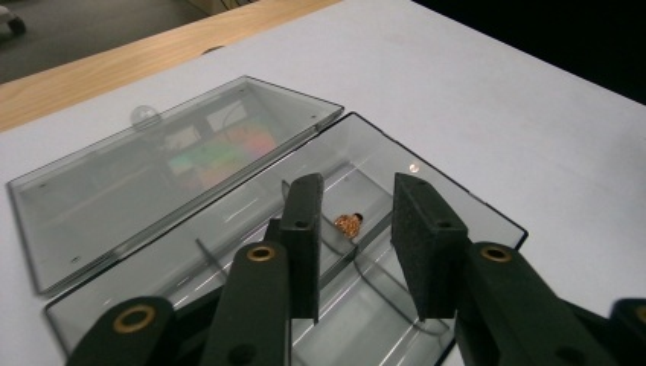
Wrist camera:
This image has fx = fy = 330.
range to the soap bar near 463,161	Can't see any soap bar.
